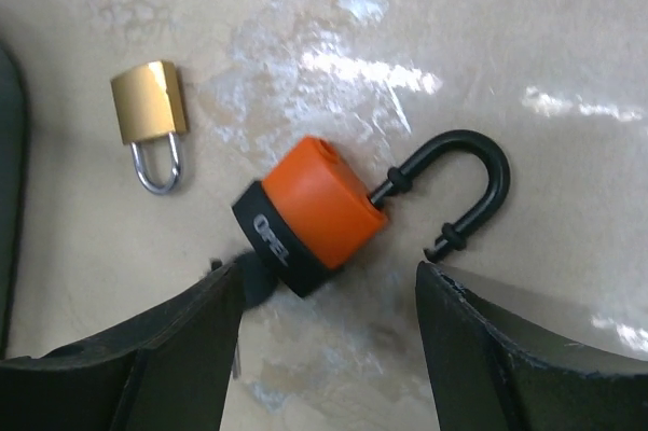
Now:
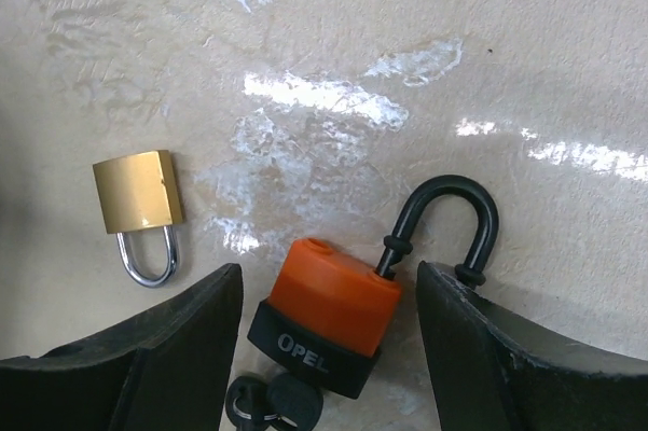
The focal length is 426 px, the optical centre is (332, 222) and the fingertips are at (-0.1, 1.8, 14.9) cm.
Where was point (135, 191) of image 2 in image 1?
[144, 101]
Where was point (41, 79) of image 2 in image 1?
[73, 8]
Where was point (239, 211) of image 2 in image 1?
[236, 119]
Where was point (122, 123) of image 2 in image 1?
[137, 42]
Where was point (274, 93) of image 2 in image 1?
out of view
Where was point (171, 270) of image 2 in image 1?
[176, 178]
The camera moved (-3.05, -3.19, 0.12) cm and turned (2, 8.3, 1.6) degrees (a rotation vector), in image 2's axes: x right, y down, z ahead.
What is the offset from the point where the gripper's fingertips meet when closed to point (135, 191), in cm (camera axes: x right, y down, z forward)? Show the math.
In image 1: (144, 101)
Lens distortion: small
Corrected for the turn = (144, 101) rotated by (-2, -8.3, -1.6) degrees = (63, 114)
Shift in y = 114 − 191 = -77 px
Pixels from centre = 114 − 222 = -108 px
Depth = (focal length × move down − pixels from centre × move ahead) / shift = (426 × (-3.19) − (-108) × 0.12) / (-77) = (-1358.94 − (-12.96)) / (-77) = -1345.98 / (-77) = 17.5 cm
Right of the camera = (x − centre x) × depth / focal length = (135 − 332) × 17.5 / 426 = -8.1 cm
Down from the camera = (y − centre y) × depth / focal length = (191 − 222) × 17.5 / 426 = -1.3 cm
From the fingertips = (right, down, depth) − fingertips = (-8.1, -1.3, 17.5) − (-0.1, 1.8, 14.9) = (-8.0, -3.1, 2.6) cm
Is that point where the fingertips would close? no
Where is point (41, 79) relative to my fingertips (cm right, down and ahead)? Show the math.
In image 1: (73, 8)
Lens distortion: small
Corrected for the turn = (73, 8) rotated by (-2, -8.3, -1.6) degrees = (-21, 13)
Shift in y = 13 − 79 = -66 px
Pixels from centre = 13 − 222 = -209 px
Depth = (focal length × move down − pixels from centre × move ahead) / shift = (426 × (-3.19) − (-209) × 0.12) / (-66) = (-1358.94 − (-25.08)) / (-66) = -1333.86 / (-66) = 20.2 cm
Right of the camera ≈ -14.0 cm
Down from the camera ≈ -6.9 cm
From the fingertips = (right, down, depth) − fingertips = (-14.0, -6.9, 20.2) − (-0.1, 1.8, 14.9) = (-13.9, -8.7, 5.3) cm
Is that point where the fingertips would close? no
